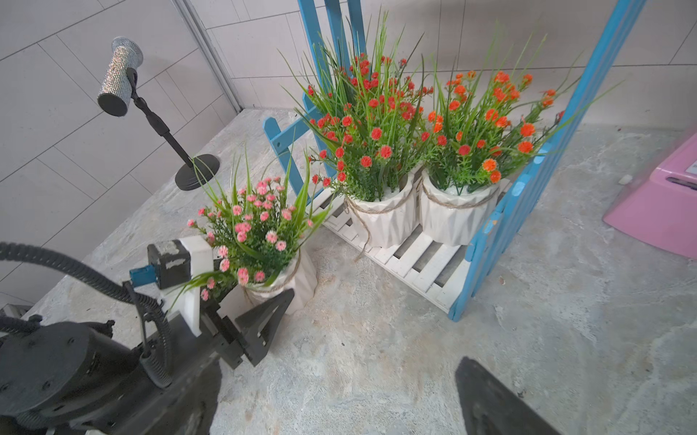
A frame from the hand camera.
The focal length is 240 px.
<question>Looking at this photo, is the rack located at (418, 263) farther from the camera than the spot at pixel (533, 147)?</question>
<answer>yes</answer>
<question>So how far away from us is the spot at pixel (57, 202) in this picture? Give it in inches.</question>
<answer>22.6in</answer>
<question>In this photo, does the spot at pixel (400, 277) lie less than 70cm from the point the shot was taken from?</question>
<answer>yes</answer>
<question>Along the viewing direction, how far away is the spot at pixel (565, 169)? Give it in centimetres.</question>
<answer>36.7cm</answer>
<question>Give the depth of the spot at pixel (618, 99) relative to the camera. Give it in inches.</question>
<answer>15.1in</answer>
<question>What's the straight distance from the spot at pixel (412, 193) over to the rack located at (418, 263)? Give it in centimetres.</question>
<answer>9.0cm</answer>
